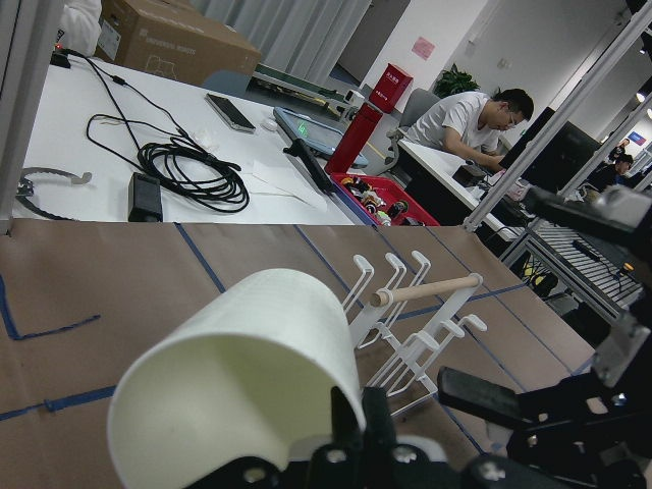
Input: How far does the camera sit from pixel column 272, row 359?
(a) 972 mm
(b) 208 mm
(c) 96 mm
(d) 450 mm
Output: (b) 208 mm
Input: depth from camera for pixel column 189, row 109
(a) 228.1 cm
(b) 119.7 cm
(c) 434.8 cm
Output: (b) 119.7 cm
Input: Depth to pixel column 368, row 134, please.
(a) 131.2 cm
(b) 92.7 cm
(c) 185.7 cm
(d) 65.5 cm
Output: (a) 131.2 cm
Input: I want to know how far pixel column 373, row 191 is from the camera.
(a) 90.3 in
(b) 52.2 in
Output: (b) 52.2 in
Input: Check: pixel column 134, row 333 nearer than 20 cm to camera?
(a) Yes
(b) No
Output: (b) No
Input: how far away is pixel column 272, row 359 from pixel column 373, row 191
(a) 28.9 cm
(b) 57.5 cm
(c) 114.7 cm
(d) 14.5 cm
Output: (c) 114.7 cm
